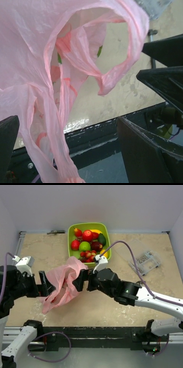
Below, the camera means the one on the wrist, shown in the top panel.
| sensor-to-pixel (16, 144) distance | 39.0 centimetres |
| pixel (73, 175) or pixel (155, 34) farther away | pixel (155, 34) |
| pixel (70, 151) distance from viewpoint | 46.2 centimetres |
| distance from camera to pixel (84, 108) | 49.6 centimetres |
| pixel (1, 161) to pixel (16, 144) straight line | 32.1 centimetres |
